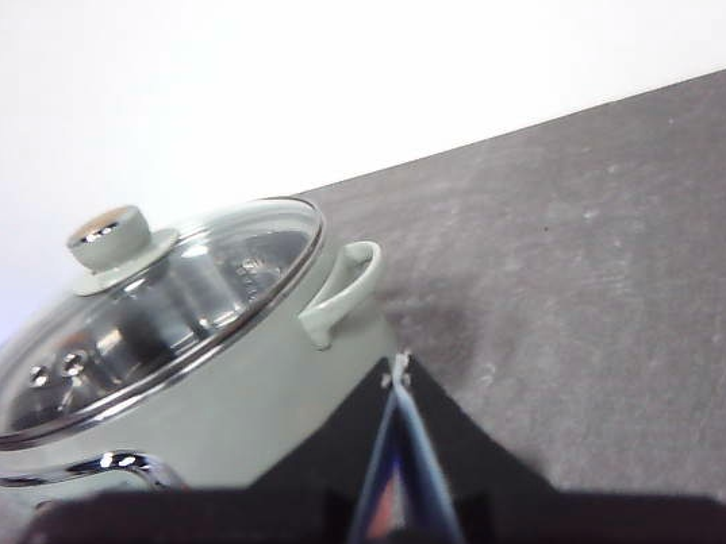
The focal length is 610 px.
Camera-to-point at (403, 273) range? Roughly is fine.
Approximately 58 centimetres.

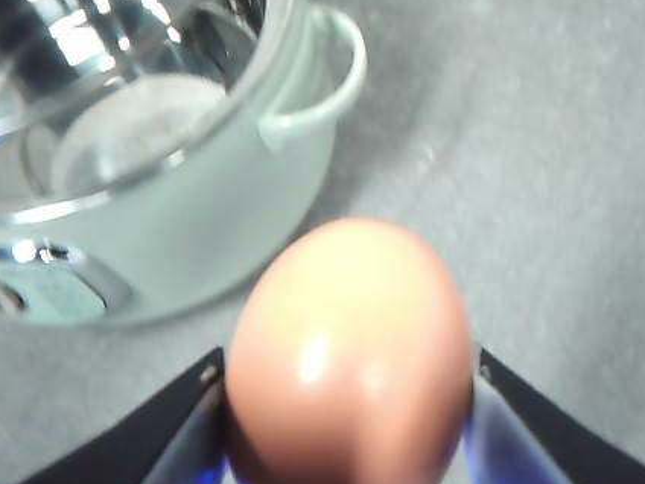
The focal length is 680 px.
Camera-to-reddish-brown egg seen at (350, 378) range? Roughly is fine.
Approximately 10 centimetres.

